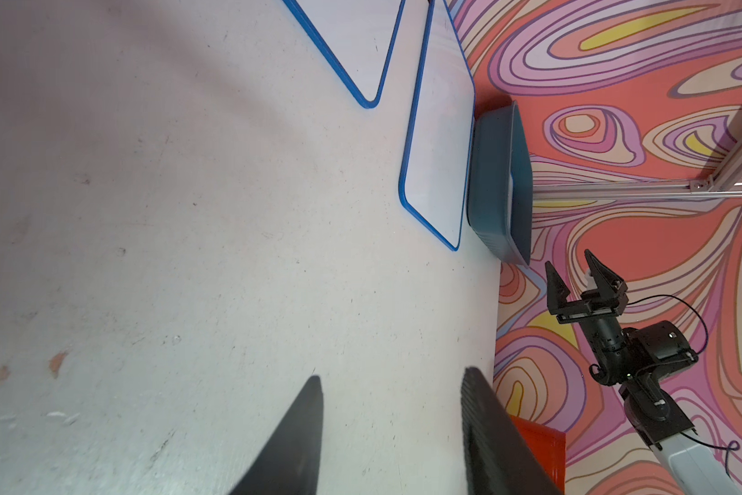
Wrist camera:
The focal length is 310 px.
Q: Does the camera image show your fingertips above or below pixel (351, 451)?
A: above
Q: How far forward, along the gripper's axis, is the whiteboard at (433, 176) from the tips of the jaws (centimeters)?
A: 32
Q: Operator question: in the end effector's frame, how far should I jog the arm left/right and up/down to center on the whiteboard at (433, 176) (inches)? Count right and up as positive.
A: [+3, -2]
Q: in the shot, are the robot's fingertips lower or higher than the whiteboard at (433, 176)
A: lower
